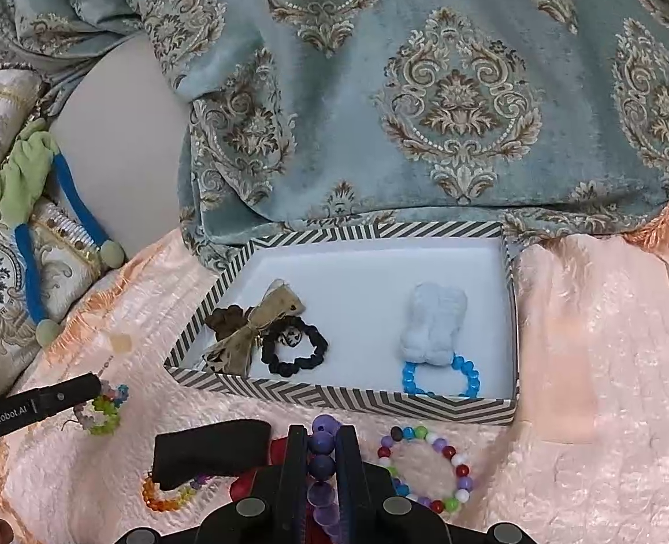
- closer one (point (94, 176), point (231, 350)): point (231, 350)
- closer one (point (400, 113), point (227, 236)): point (400, 113)
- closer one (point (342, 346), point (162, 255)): point (342, 346)
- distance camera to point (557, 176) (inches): 14.6
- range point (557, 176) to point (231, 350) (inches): 16.8
